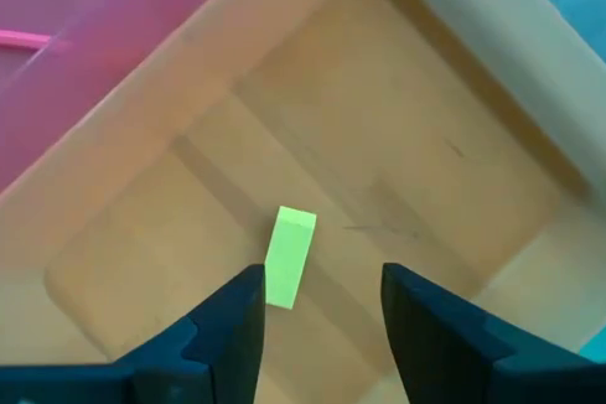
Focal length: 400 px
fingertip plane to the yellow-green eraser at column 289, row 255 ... 0.086 m.
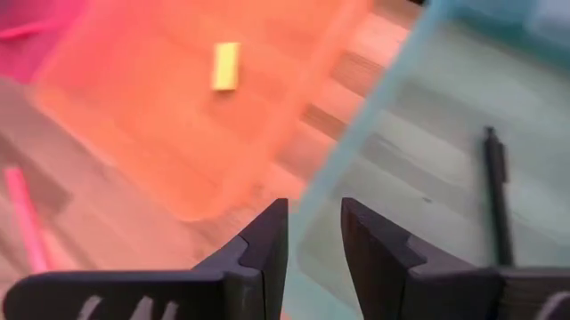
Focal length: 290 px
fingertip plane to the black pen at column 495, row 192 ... 0.096 m.
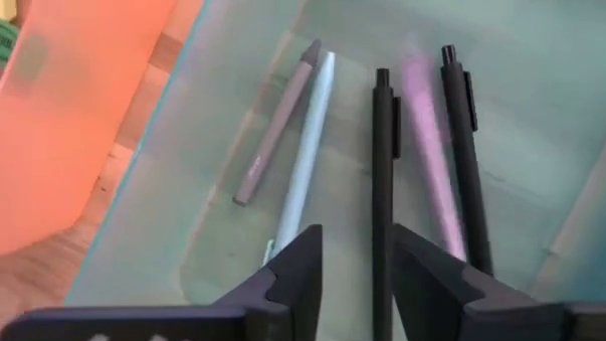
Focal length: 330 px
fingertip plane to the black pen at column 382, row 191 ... 0.051 m.
